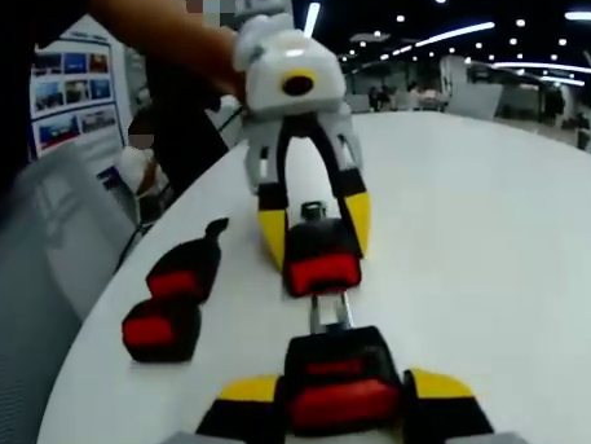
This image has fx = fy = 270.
1. Tell me the distance between the camera and the point at (493, 52). In cm, please. A rough figure will do. Digits only.
370
2. Tell me the distance between the camera and the point at (144, 334). In cm, please. A rough figure will do. Digits only.
14
3. Tell me the distance between the camera and the point at (426, 394). In cm, please. A rough figure will do. Digits only.
7
4. Tell me the distance between the camera and the point at (312, 152). In cm, please. A rough figure will do. Digits only.
65
